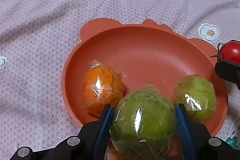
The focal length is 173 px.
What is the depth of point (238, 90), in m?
0.186
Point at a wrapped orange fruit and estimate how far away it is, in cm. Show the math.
Position in the image: (102, 85)
Edge pixels: (88, 113), (113, 69)
Apparent size = sqrt((113 - 88)^2 + (113 - 69)^2) = 51 px
Actual size ≈ 4.0 cm
Distance from the camera = focal length * actual size / apparent size = 173 * 4.0 / 51 = 13.6 cm
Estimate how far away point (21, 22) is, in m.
0.151
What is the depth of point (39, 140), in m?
0.118
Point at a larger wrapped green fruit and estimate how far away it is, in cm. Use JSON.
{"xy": [143, 124], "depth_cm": 9.5}
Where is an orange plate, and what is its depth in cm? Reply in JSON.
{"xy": [143, 48], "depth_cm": 18.5}
